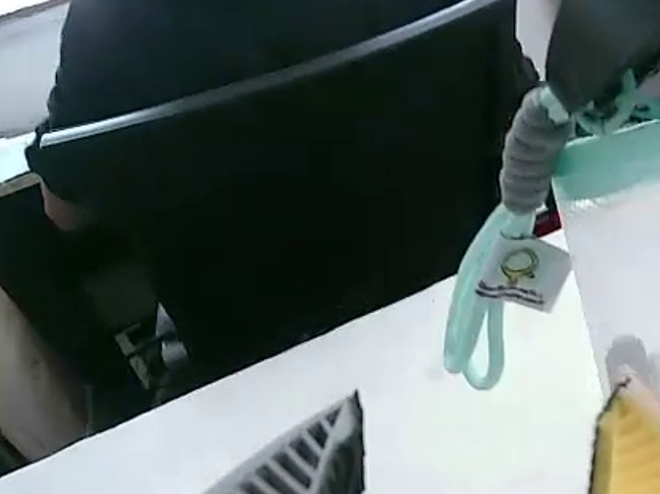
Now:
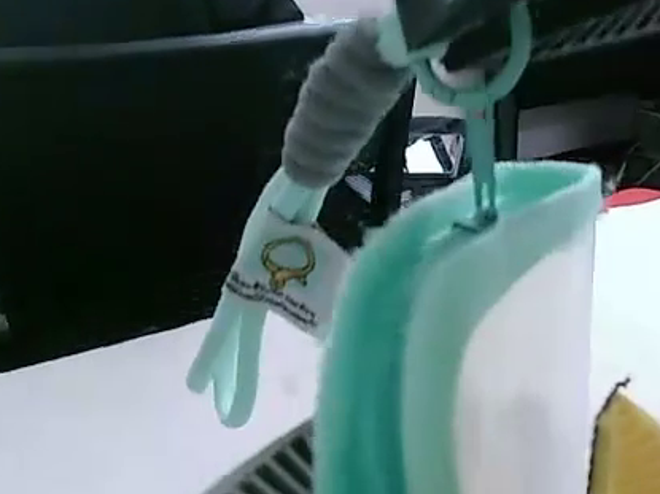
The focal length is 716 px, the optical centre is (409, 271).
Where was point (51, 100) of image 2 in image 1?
[202, 145]
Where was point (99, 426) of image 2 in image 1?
[285, 426]
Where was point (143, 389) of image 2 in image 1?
[317, 390]
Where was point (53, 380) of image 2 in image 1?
[241, 390]
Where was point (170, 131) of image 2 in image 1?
[305, 153]
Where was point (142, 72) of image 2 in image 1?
[274, 105]
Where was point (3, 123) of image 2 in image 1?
[166, 171]
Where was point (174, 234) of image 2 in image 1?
[321, 246]
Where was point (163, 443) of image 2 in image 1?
hidden
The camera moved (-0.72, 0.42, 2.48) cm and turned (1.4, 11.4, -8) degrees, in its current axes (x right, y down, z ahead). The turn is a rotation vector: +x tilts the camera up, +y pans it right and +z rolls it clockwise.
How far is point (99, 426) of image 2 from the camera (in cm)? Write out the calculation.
Match in image 1: (285, 426)
Lens distortion: small
Corrected for the turn = (285, 426) rotated by (-1.4, -11.4, 8) degrees = (107, 424)
Shift in x = 107 - 99 = 8 px, too small to triangulate
Estimated depth ≈ 40.3 cm
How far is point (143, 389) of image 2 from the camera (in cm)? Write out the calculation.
Match in image 1: (317, 390)
Lens distortion: small
Corrected for the turn = (317, 390) rotated by (-1.4, -11.4, 8) degrees = (148, 389)
Shift in x = 148 - 143 = 5 px, too small to triangulate
Estimated depth ≈ 42.9 cm
